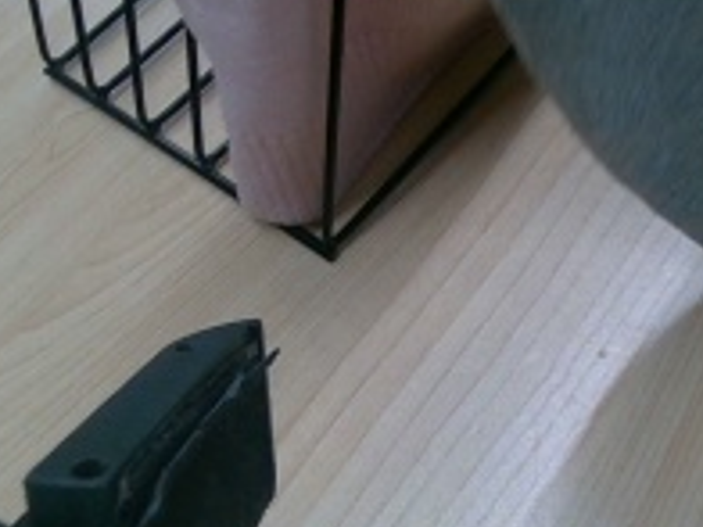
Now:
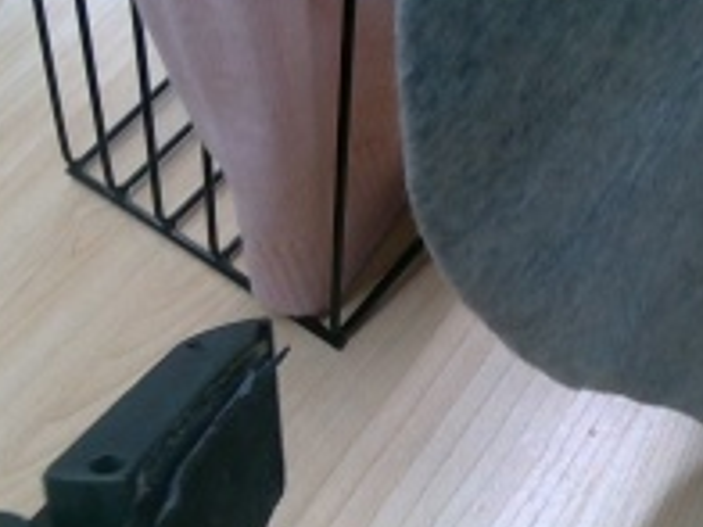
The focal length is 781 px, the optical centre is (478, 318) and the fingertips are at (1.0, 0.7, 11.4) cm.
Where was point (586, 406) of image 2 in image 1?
[597, 326]
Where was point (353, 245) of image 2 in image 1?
[347, 154]
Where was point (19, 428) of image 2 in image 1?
out of view
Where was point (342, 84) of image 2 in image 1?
out of view
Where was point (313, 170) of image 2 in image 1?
[306, 73]
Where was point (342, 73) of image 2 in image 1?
out of view
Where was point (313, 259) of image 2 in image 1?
[305, 168]
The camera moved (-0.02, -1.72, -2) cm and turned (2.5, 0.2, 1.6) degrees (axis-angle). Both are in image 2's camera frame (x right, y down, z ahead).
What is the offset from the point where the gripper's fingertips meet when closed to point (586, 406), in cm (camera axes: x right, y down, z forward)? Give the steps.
In image 1: (597, 326)
Lens distortion: small
Corrected for the turn = (597, 326) rotated by (-2.5, -0.2, -1.6) degrees = (595, 357)
Disparity in y = 357 - 406 = -49 px
Pixels from centre = 357 - 318 = 39 px
Depth = (focal length * move down - pixels from centre * move ahead) / disparity = (781 * (-1.72) - 39 * (-2)) / (-49) = (-1343.32 - (-78)) / (-49) = -1265.32 / (-49) = 25.8 cm
Right of the camera = (x - centre x) * depth / focal length = (586 - 478) * 25.8 / 781 = 3.6 cm
Down from the camera = (y - centre y) * depth / focal length = (406 - 318) * 25.8 / 781 = 2.9 cm
From the fingertips = (right, down, depth) - fingertips = (3.6, 2.9, 25.8) - (1.0, 0.7, 11.4) = (2.6, 2.2, 14.4) cm
Would the fingertips close on that exact spot? no
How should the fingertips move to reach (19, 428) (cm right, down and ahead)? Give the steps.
In image 1: out of view, so can't triangulate
Depth: about 27.9 cm
Right of the camera = (x - centre x) * depth / focal length = (19 - 478) * 27.9 / 781 = -16.4 cm
Down from the camera = (y - centre y) * depth / focal length = (428 - 318) * 27.9 / 781 = 3.9 cm
From the fingertips = (right, down, depth) - fingertips = (-16.4, 3.9, 27.9) - (1.0, 0.7, 11.4) = (-17.4, 3.2, 16.5) cm
Would the fingertips close on that exact spot? no
